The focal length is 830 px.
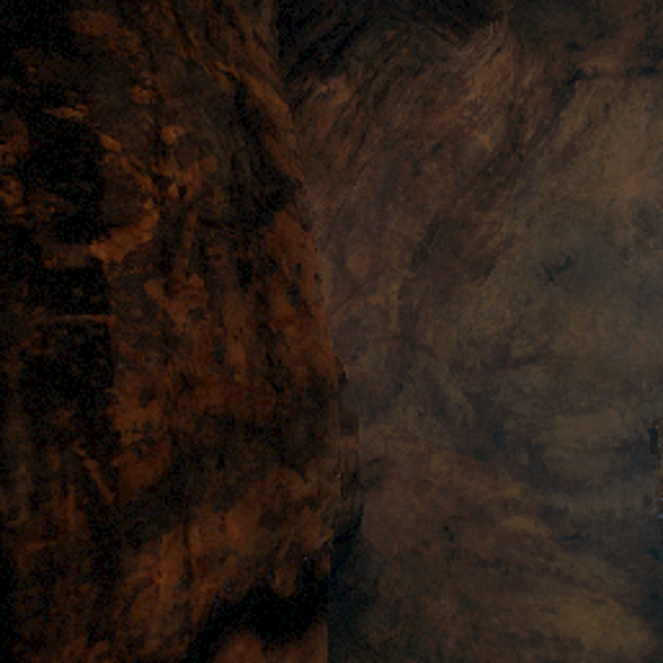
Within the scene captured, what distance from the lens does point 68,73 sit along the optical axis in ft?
6.24

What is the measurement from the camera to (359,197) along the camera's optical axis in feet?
22.6

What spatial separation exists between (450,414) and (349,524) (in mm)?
4379

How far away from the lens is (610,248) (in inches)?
392

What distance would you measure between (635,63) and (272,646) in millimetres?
7021

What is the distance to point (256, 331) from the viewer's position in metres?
2.20

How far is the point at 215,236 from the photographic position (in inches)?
83.0

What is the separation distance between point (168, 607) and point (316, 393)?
71 centimetres

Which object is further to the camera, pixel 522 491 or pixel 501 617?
pixel 522 491

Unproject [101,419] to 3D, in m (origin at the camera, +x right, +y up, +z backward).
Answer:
(-0.44, -0.17, -1.79)

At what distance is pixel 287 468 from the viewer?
2.23m

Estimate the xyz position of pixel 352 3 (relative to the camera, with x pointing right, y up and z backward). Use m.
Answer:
(0.12, 1.72, -4.27)

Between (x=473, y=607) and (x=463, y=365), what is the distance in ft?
12.6

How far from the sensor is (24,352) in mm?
1737

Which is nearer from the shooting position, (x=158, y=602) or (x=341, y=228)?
(x=158, y=602)

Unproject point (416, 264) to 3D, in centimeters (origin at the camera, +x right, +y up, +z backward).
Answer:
(82, 64, -770)

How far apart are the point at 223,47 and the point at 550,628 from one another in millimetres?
4868

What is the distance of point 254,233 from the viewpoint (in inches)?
88.7

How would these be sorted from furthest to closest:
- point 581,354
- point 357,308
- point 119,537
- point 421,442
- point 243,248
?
1. point 581,354
2. point 357,308
3. point 421,442
4. point 243,248
5. point 119,537

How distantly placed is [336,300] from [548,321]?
3.13 m

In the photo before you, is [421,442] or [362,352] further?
[362,352]

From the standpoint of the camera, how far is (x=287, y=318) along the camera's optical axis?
2317mm

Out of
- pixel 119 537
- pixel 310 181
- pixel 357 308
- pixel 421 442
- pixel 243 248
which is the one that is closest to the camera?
pixel 119 537
